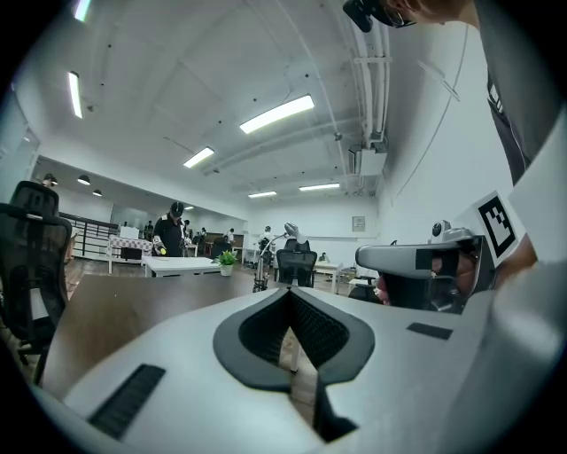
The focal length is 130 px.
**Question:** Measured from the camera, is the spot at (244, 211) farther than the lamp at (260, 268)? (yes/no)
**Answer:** yes

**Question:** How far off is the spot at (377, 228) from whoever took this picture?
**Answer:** roughly 411.6 centimeters

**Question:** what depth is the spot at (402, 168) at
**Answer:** roughly 183.9 centimeters

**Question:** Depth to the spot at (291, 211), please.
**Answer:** roughly 541.6 centimeters

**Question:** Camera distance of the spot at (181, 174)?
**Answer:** roughly 354.6 centimeters

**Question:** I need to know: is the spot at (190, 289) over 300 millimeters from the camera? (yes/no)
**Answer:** yes

